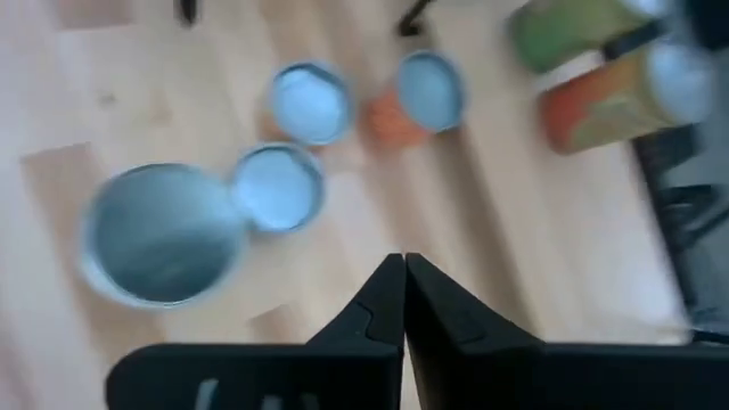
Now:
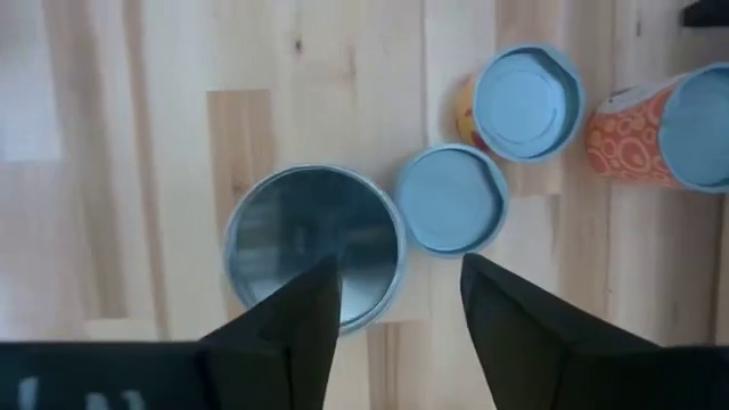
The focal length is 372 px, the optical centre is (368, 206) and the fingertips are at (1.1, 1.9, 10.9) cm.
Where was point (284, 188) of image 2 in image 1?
[124, 195]
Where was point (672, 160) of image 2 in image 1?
[415, 116]
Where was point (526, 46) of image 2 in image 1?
[295, 63]
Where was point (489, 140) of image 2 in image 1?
[292, 133]
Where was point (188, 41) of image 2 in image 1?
out of view
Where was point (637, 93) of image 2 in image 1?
[384, 80]
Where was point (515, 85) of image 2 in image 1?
[298, 91]
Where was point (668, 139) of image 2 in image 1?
[407, 102]
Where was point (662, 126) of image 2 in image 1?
[399, 94]
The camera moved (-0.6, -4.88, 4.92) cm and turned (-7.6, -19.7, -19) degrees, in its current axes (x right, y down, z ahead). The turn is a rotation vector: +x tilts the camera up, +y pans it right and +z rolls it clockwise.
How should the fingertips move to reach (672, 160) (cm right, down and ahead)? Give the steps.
Same point in image 1: (415, 116)
Lens distortion: small
Without the rotation = (415, 116) rotated by (7.6, 19.7, 19) degrees = (602, 94)
Disparity in x = 602 - 672 = -70 px
Pixels from centre = 602 - 368 = 234 px
Depth = (focal length · move right - pixels from centre · move ahead) / disparity = (372 · (-0.6) - 234 · 4.92) / (-70) = (-223.2 - 1151.28) / (-70) = -1374.48 / (-70) = 19.6 cm
Right of the camera ≈ 16.2 cm
Down from the camera ≈ -2.5 cm
Offset = (right, down, depth) - fingertips = (16.2, -2.5, 19.6) - (1.1, 1.9, 10.9) = (15.1, -4.4, 8.7) cm
Between the fingers? no
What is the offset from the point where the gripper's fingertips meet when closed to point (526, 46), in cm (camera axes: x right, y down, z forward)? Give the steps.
Same point in image 1: (295, 63)
Lens distortion: small
Without the rotation = (295, 63) rotated by (7.6, 19.7, 19) degrees = (485, 5)
Disparity in x = 485 - 526 = -41 px
Pixels from centre = 485 - 368 = 117 px
Depth = (focal length · move right - pixels from centre · move ahead) / disparity = (372 · (-0.6) - 117 · 4.92) / (-41) = (-223.2 - 575.64) / (-41) = -798.84 / (-41) = 19.5 cm
Right of the camera ≈ 8.4 cm
Down from the camera ≈ -8.5 cm
Offset = (right, down, depth) - fingertips = (8.4, -8.5, 19.5) - (1.1, 1.9, 10.9) = (7.3, -10.4, 8.6) cm
Between the fingers? no
